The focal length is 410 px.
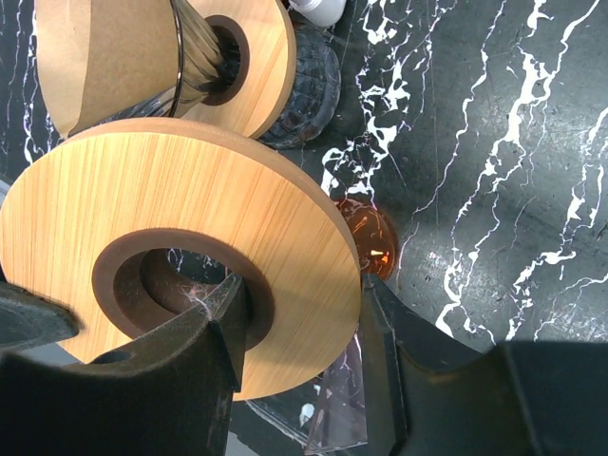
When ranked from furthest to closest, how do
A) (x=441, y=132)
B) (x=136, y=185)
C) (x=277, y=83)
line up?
(x=441, y=132), (x=277, y=83), (x=136, y=185)

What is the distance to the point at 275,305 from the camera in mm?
139

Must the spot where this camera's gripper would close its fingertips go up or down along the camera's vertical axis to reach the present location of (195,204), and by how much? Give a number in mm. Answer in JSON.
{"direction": "up", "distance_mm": 26}

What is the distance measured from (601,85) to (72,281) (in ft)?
1.082

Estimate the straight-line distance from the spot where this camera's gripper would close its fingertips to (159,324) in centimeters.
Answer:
5.8

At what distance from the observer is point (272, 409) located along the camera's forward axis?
445 mm

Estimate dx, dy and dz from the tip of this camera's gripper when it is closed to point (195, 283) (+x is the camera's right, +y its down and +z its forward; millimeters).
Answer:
(-44, 3, 19)

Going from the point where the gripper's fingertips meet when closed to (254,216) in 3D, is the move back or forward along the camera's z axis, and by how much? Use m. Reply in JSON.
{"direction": "back", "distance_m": 0.029}

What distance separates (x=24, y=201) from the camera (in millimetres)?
125

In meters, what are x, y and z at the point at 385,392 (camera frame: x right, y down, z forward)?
(0.016, 0.033, 0.081)

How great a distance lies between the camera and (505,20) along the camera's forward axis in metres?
0.294

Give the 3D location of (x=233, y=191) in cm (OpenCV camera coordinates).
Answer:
(-2.0, -1.0, 11.7)

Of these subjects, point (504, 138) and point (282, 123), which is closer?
point (504, 138)

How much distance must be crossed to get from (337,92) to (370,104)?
0.029 m

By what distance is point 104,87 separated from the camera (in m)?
0.210

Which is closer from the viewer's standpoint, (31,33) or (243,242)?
(243,242)

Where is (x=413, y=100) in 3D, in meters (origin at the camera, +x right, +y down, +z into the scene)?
(0.090, -0.104, 0.333)

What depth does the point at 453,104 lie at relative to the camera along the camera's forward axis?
12.52 inches

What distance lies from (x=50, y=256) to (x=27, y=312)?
0.024 meters

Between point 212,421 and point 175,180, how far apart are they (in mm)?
63

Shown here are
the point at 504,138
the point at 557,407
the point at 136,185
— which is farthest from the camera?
the point at 504,138

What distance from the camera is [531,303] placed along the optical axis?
0.306m

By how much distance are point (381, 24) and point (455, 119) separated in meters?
0.102

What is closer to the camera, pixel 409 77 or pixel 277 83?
pixel 277 83

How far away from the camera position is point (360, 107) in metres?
0.356

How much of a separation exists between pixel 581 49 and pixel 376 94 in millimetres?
151

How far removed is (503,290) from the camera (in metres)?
0.314
